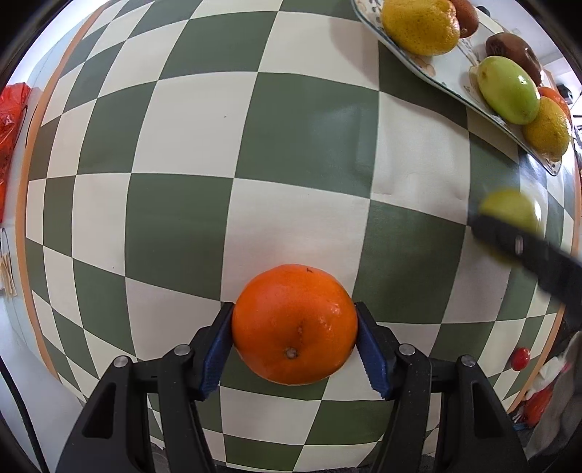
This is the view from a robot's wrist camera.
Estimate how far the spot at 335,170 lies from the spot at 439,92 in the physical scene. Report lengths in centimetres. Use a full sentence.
The actual distance between the spot at 439,92 and the spot at 335,170 is close to 11.5 centimetres.
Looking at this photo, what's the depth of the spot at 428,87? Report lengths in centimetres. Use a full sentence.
In camera coordinates, the spot at 428,87 has a depth of 11.3 centimetres.
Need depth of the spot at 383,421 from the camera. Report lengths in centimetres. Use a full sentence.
From the viewpoint of this photo, the spot at 383,421 is 15.6 centimetres away.
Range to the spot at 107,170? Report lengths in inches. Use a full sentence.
The camera is separated from the spot at 107,170 by 4.8 inches.
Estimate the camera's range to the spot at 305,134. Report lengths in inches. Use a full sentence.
Looking through the camera, the spot at 305,134 is about 4.8 inches away.
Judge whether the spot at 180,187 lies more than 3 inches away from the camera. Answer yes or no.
yes
